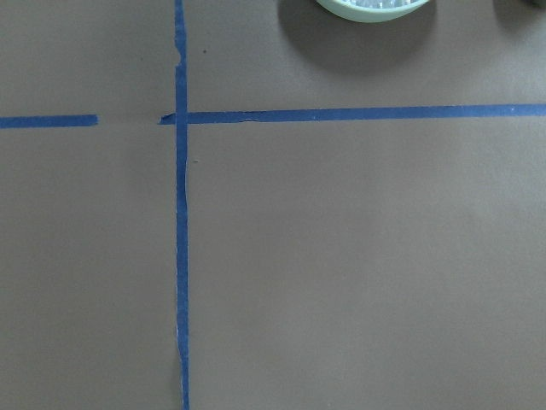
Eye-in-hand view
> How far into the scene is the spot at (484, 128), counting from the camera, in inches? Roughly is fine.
13 in.
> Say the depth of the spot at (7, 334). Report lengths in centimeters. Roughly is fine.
33 cm.
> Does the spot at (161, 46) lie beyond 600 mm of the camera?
No.
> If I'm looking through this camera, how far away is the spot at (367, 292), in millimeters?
334 mm.
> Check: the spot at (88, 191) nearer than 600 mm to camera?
Yes.
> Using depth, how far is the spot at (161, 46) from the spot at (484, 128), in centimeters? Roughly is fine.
29 cm.
